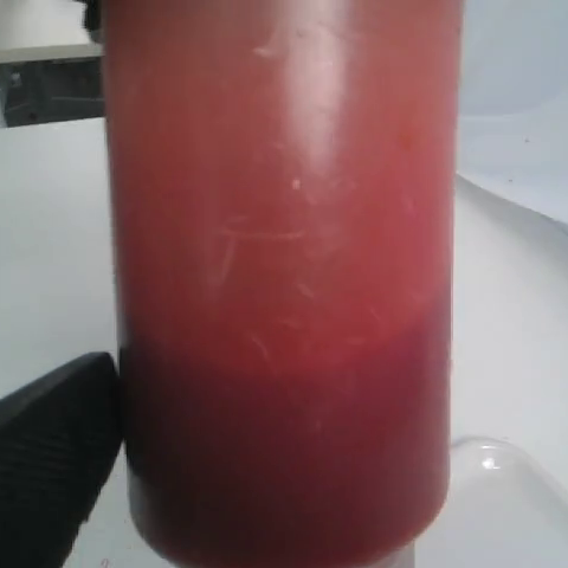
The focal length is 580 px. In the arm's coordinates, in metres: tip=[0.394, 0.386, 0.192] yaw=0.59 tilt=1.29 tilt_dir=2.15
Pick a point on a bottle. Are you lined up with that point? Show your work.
Bottle: pixel (282, 237)
Spot straight below the gripper: (357, 425)
Offset right in the image: about -0.014 m
Offset up in the image: about -0.004 m
Image right, in the arm's axes = (cos(yaw), sin(yaw)) = (cos(0.59), sin(0.59)) = (0.831, 0.556)
Image up, in the arm's axes = (-sin(yaw), cos(yaw)) = (-0.556, 0.831)
Move = offset right * image right + offset up * image up = -0.014 * (0.831, 0.556) + (-0.004) * (-0.556, 0.831) = (-0.009, -0.011) m
Target = tip + move = (0.394, 0.386) + (-0.009, -0.011) = (0.385, 0.375) m
Distance to move = sqrt((-0.009)^2 + (-0.011)^2) = 0.014 m
Lined up (within 0.02 m)? 0.014 < 0.02, so yes
